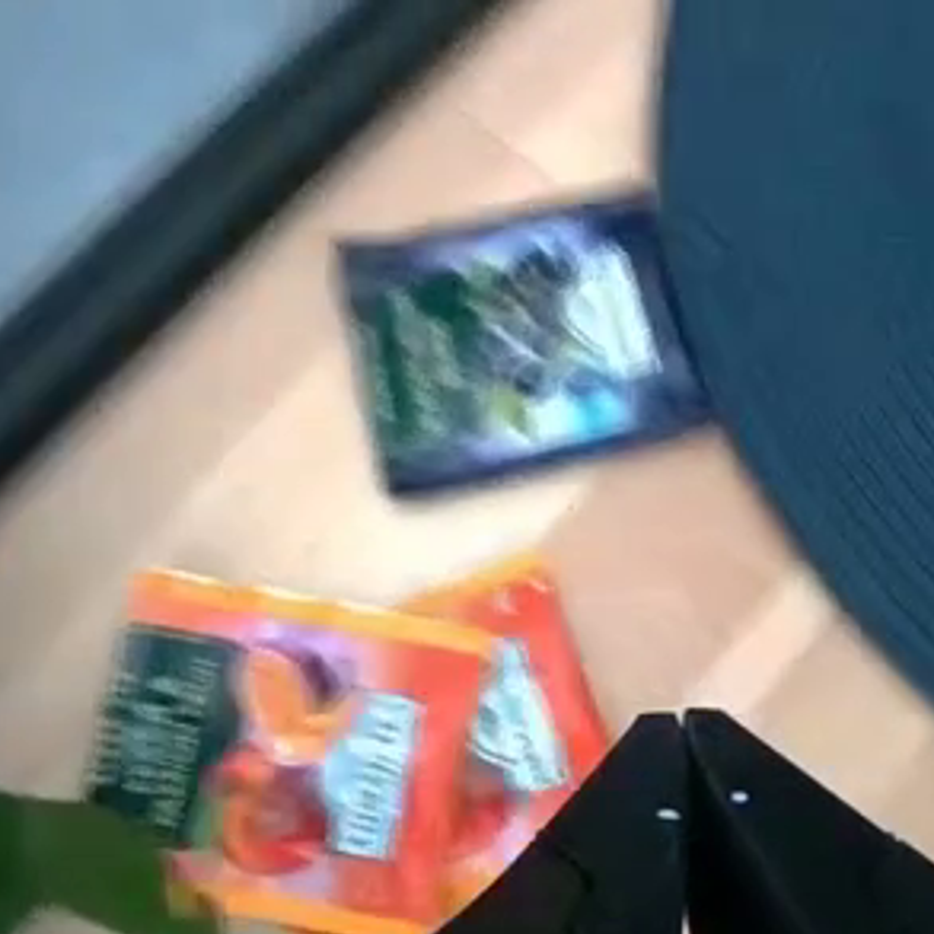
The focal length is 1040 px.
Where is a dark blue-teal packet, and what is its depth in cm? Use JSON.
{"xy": [511, 333], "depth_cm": 23.6}
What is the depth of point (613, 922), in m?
0.063
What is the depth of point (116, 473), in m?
0.230
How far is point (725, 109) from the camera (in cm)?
25.2
